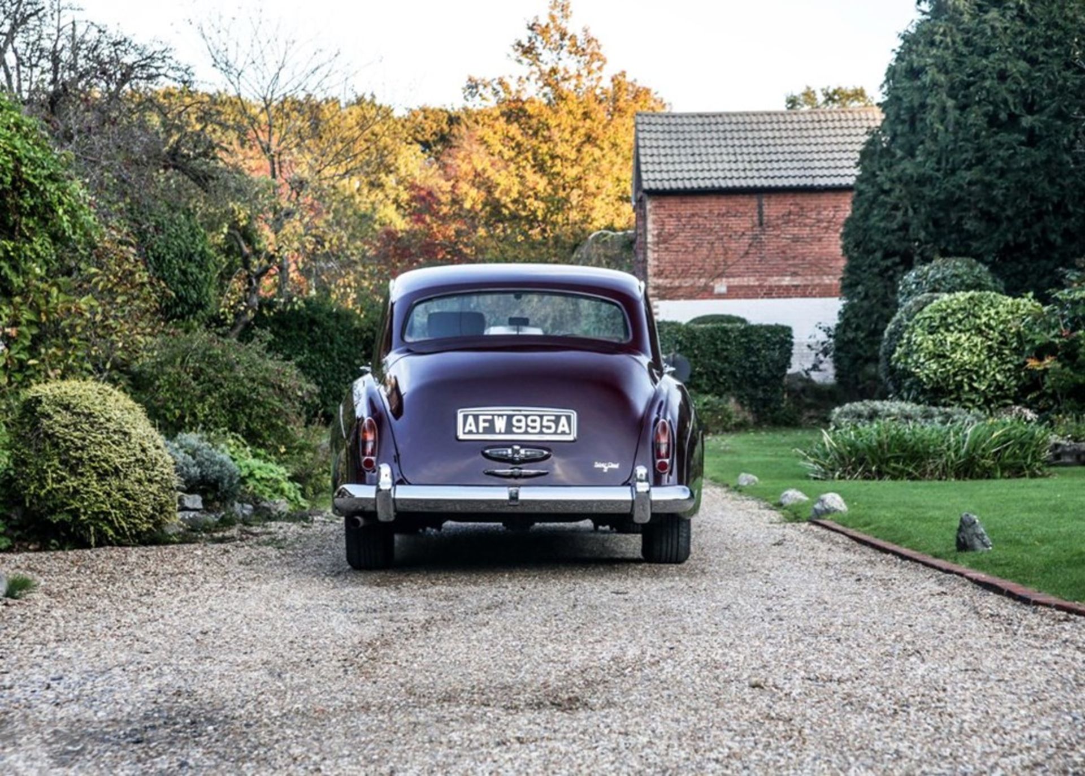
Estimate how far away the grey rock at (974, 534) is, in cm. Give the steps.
Opposite edges: (969, 512), (969, 551)
Real span ≈ 23.5 cm
Apparent span = 551 − 512 = 39 px
Focal length ≈ 1440 px
Distance from the camera = focal length × real span ÷ apparent span = 1440 × 23.5 ÷ 39 = 867.7 cm
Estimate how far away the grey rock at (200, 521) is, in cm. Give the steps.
Opposite edges: (178, 520), (218, 522)
Real span ≈ 29.0 cm
Apparent span = √((218 − 178)² + (522 − 520)²) = 40 px
Distance from the camera = focal length × real span ÷ apparent span = 1440 × 29.0 ÷ 40 = 1044.0 cm
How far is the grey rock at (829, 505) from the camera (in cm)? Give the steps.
Opposite edges: (810, 516), (847, 506)
Real span ≈ 30.0 cm
Apparent span = √((847 − 810)² + (516 − 506)²) = 38 px
Distance from the camera = focal length × real span ÷ apparent span = 1440 × 30.0 ÷ 38 = 1136.8 cm
